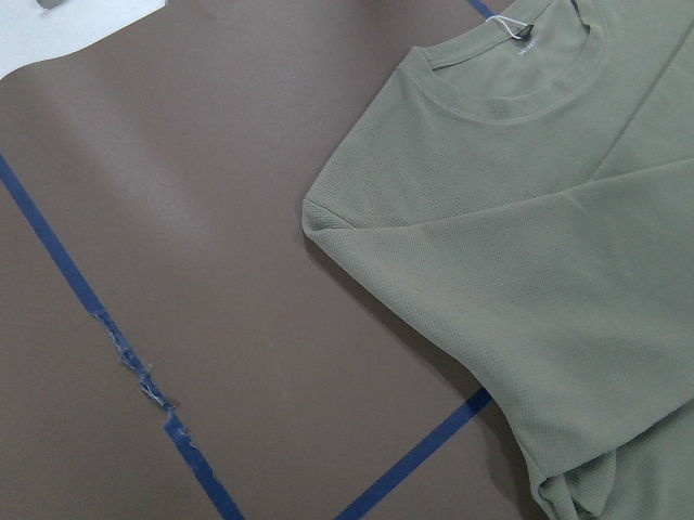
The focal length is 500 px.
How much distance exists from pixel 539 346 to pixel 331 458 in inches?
6.17

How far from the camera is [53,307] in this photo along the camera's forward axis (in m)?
0.335

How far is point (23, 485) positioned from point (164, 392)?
0.311 feet

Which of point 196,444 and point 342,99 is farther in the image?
point 342,99

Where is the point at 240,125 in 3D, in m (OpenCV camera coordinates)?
(-0.083, -0.106, 0.389)

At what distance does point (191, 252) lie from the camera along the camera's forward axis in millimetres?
353

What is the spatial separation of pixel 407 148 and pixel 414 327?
0.141 m

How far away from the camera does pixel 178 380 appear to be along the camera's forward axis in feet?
1.063

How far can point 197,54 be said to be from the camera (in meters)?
0.409

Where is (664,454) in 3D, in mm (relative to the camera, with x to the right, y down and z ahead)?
(203, 123, 322)

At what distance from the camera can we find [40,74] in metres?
0.393

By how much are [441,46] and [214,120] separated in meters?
0.200

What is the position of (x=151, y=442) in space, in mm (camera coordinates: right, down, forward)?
(-121, 111, 311)

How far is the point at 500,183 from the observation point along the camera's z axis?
0.383 meters

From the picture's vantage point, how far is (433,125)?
1.305 feet

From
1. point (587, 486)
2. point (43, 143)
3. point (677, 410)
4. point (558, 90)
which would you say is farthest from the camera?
point (558, 90)

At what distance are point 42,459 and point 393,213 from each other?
0.905ft

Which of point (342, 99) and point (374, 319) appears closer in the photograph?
point (374, 319)

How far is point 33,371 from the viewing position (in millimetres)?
321

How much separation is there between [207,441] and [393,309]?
145 millimetres

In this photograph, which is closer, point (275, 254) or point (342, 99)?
point (275, 254)

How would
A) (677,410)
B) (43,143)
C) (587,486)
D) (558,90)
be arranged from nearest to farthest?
(587,486), (677,410), (43,143), (558,90)

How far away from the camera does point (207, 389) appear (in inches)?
12.72
